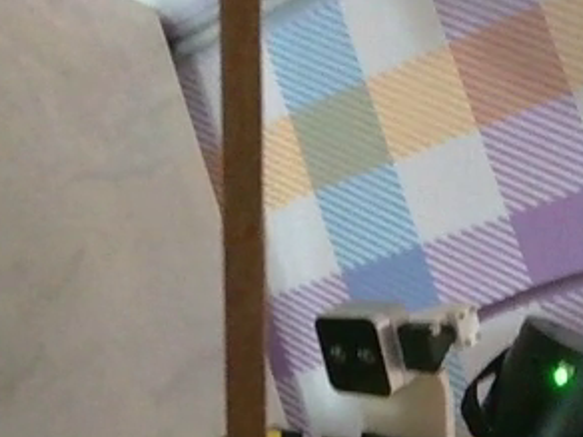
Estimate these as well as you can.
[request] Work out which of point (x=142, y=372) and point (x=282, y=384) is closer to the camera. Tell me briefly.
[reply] Looks like point (x=142, y=372).
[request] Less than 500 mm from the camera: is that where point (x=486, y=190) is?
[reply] nope
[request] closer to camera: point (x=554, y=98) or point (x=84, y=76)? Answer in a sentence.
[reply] The nearer one is point (x=84, y=76).
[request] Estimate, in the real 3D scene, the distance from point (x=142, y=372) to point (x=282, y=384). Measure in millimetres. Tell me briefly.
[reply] Best guess: 292 mm.
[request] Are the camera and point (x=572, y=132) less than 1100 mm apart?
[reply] yep
